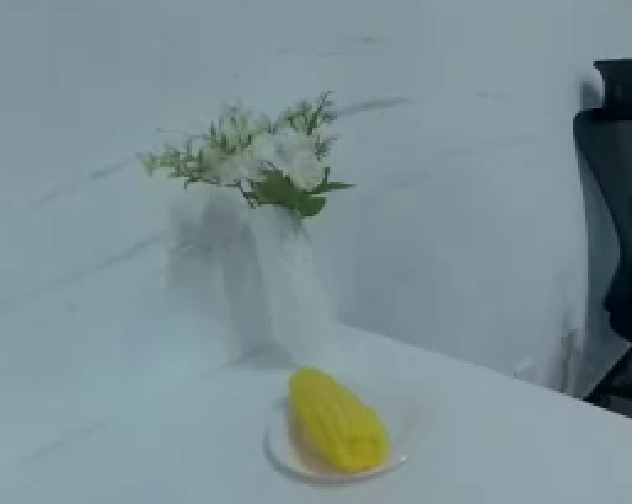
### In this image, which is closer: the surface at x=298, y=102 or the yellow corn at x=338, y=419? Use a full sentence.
From the camera's viewpoint, the closer of the surface at x=298, y=102 and the yellow corn at x=338, y=419 is the yellow corn at x=338, y=419.

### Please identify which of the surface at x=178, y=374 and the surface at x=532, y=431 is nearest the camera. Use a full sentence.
Of the surface at x=178, y=374 and the surface at x=532, y=431, the camera is closer to the surface at x=532, y=431.

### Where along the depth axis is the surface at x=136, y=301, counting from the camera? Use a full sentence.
The surface at x=136, y=301 lies at roughly 48.1 centimeters from the camera.

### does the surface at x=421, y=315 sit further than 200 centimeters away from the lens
no

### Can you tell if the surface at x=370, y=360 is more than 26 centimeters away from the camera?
yes

